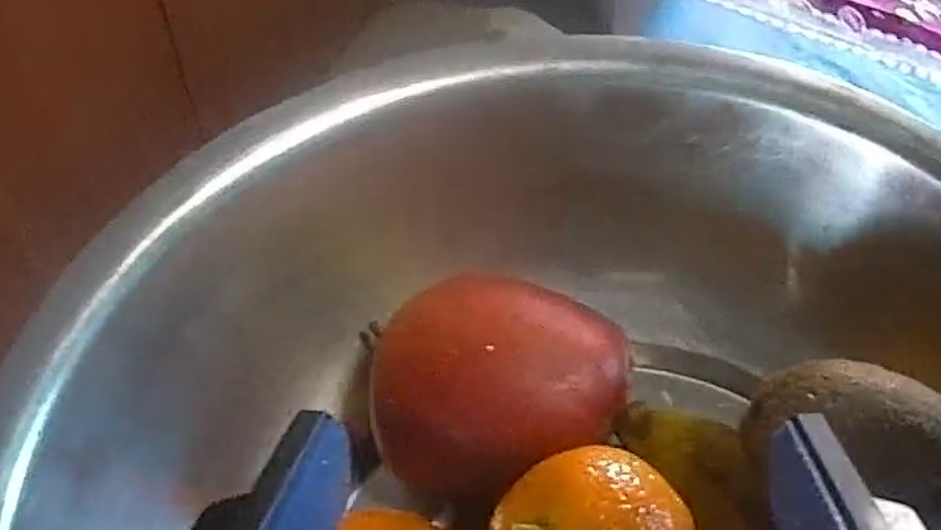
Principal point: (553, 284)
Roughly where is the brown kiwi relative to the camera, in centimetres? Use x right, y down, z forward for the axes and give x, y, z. (8.1, 4.3, 15.8)
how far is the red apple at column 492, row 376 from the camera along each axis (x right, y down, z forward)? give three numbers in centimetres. (-1.3, 3.1, 17.4)
